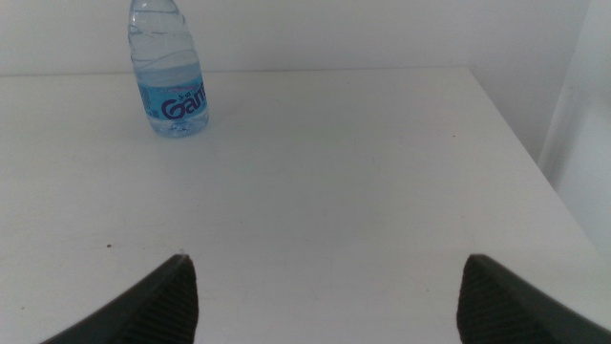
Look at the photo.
Where does the bottle @ (x=164, y=53) sit relative to the end effector, in its frame, along all three axes? A rough figure will do. Write numbers in words.
Fifteen centimetres left / three centimetres up / thirty-four centimetres forward
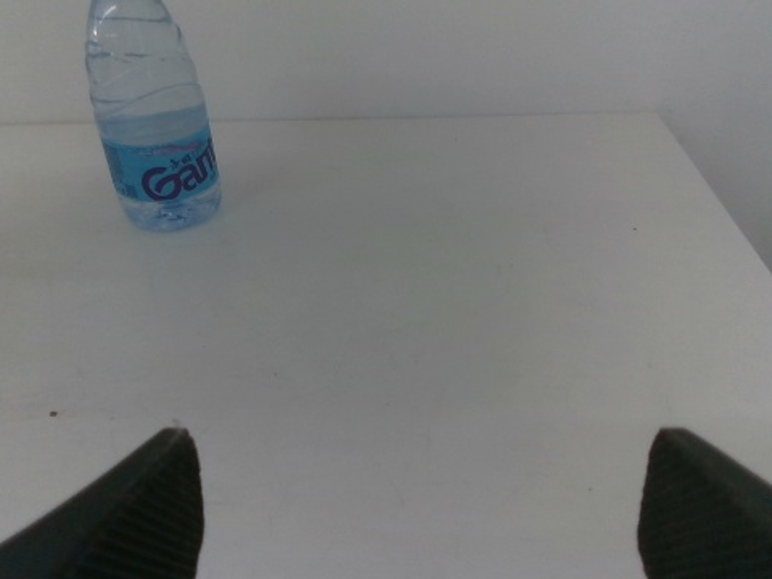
Where does the bottle @ (x=145, y=89) sit relative to the end effector, in its frame, along all three axes? A rough figure will do. Write numbers in words.
Fifteen centimetres left / three centimetres up / thirty-four centimetres forward
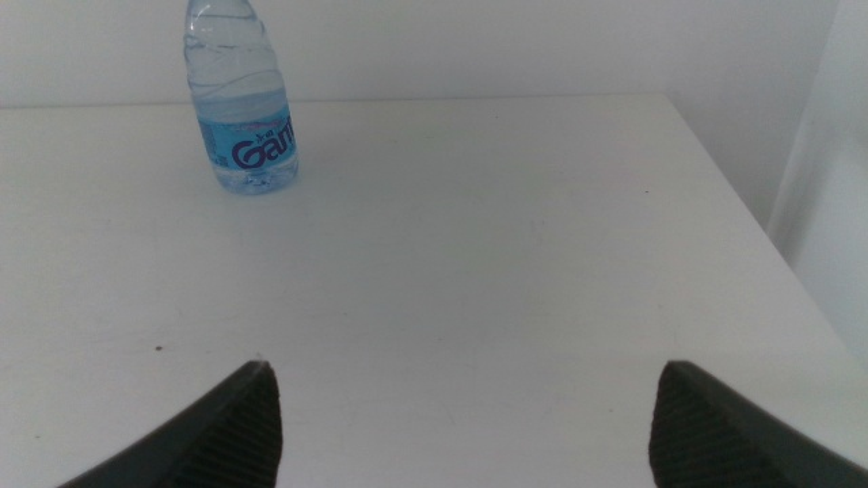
Where does the bottle @ (x=233, y=73) sit relative to the end effector, in its frame, along all three axes? A rough figure will do. Write numbers in words.
Fifteen centimetres left / three centimetres up / thirty-four centimetres forward
